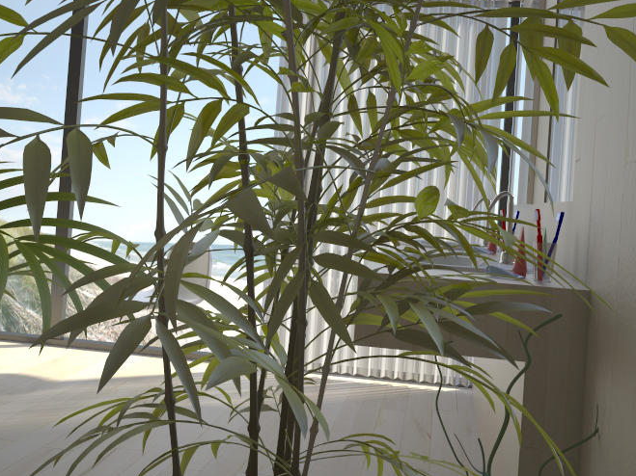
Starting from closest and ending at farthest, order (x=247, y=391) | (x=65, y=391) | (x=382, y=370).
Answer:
(x=65, y=391), (x=247, y=391), (x=382, y=370)

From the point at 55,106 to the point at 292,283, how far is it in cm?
1441

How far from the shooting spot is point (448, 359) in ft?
14.8

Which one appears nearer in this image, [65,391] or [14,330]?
[65,391]

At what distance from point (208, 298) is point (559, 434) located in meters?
1.41

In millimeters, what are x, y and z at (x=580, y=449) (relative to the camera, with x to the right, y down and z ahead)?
(595, 478, 1983)

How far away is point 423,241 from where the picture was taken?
13.1 ft

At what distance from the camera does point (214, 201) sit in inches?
27.5

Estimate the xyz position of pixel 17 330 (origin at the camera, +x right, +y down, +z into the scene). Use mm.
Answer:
(-5026, 1553, 14356)

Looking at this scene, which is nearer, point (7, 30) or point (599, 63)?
point (599, 63)

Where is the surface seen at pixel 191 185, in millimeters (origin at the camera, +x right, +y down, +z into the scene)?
(-2235, -932, 15033)

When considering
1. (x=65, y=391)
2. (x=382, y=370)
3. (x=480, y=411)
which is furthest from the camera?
(x=382, y=370)

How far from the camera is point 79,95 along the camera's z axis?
4.87 meters

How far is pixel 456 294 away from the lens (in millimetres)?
941

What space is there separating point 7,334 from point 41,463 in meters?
2.26

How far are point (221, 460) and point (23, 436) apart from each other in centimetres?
74

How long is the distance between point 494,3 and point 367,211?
128 centimetres

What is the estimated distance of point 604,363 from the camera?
5.80ft

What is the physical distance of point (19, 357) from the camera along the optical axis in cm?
451

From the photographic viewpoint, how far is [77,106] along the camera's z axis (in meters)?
4.86

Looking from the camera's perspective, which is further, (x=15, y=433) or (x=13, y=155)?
(x=13, y=155)

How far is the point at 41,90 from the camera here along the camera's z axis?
14.2 metres

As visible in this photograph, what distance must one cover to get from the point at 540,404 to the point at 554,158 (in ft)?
3.44
